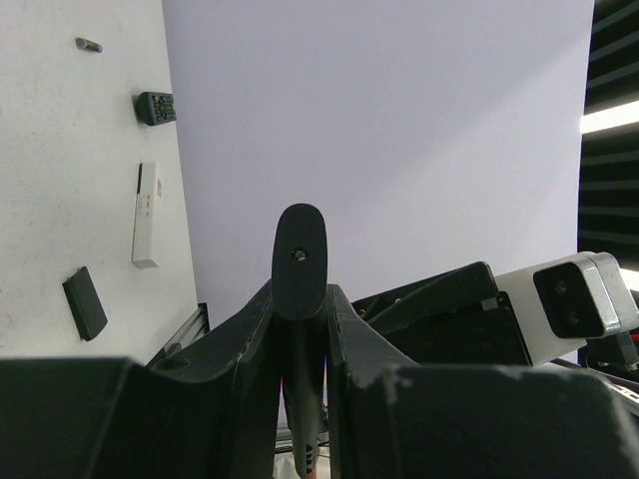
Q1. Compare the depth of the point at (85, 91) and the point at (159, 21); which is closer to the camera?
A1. the point at (85, 91)

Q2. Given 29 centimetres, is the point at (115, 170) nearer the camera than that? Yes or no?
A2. no

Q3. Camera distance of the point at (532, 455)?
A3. 2.9 centimetres

